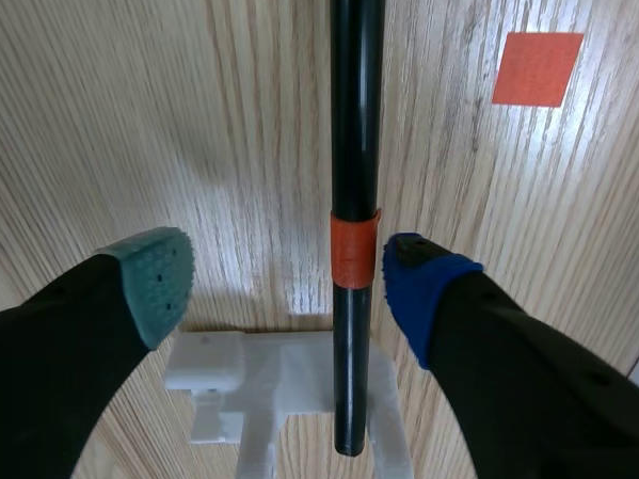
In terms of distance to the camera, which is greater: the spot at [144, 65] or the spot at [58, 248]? the spot at [58, 248]
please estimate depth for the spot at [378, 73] 0.092m
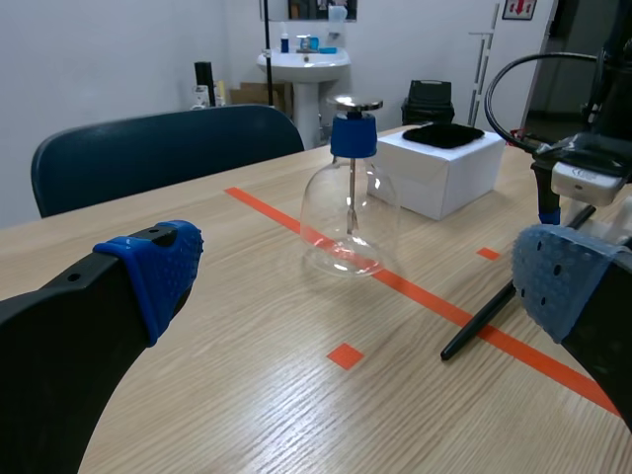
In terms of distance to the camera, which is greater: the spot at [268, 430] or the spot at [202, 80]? the spot at [202, 80]
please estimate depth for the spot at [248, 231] 0.437m
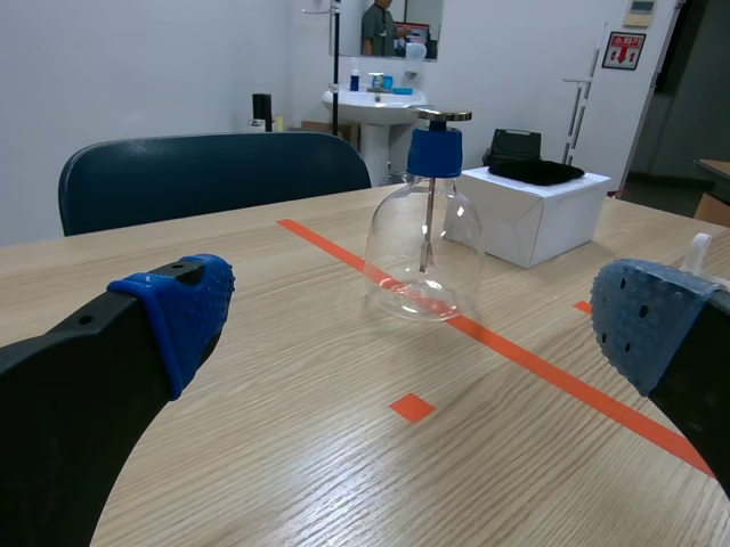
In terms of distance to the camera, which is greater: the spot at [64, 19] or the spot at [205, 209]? the spot at [64, 19]
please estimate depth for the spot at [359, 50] 2.498m
